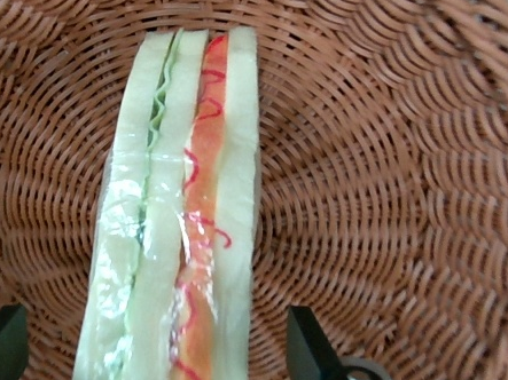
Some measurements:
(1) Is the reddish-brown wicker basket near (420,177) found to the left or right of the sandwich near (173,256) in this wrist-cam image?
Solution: right
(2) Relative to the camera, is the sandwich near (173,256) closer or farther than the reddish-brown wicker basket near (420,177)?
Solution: closer
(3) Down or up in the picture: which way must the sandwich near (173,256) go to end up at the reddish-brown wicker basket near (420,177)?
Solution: up
